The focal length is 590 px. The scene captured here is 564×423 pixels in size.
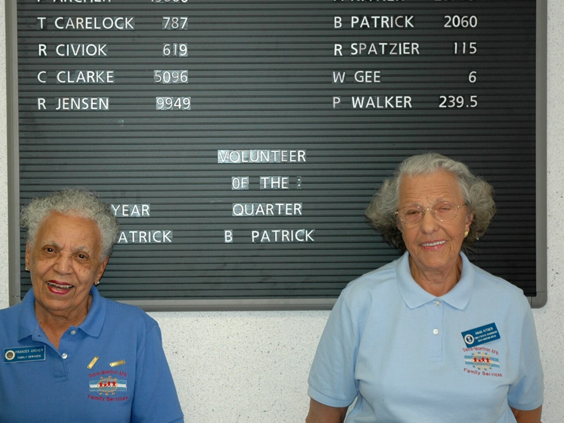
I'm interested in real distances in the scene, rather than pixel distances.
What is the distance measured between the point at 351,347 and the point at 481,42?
1.01 m

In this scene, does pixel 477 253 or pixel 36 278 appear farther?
pixel 477 253

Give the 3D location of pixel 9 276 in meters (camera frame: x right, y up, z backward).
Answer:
(-0.83, -0.20, -1.77)

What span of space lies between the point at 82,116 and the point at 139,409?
2.85 ft

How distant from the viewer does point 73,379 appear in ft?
5.10

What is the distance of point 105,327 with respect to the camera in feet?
5.28

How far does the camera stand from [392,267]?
1.69m

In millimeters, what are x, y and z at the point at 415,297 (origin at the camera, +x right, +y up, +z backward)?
(353, -227, -1585)

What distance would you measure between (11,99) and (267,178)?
2.64 ft

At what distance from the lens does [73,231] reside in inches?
61.2

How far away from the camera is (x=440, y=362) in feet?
5.03

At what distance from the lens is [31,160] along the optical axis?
1754 mm

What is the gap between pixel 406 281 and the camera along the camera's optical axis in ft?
5.25

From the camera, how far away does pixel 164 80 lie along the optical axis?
178 centimetres

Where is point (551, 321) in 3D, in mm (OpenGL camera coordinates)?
(858, -350, -1919)

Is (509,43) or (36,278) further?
(509,43)

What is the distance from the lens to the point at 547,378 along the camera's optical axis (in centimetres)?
193

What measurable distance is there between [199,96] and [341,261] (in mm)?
672

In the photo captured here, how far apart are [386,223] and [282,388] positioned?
63 centimetres

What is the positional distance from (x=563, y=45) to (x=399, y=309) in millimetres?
1010
